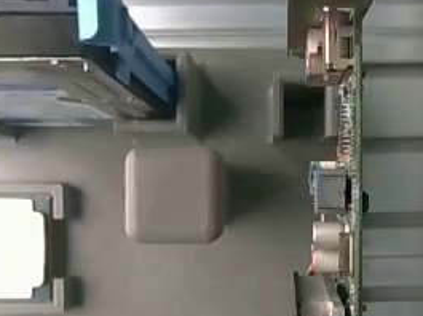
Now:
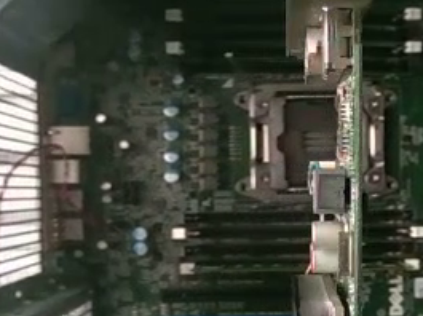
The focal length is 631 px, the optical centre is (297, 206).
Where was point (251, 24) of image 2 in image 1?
out of view
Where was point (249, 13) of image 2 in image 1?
out of view
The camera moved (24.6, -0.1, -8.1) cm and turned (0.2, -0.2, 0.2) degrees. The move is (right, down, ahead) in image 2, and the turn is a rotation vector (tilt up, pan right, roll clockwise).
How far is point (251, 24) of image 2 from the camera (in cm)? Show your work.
Match in image 1: out of view, so can't triangulate
Depth ≈ 39.9 cm
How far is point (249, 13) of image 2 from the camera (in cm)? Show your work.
Match in image 1: out of view, so can't triangulate
Depth ≈ 39.9 cm
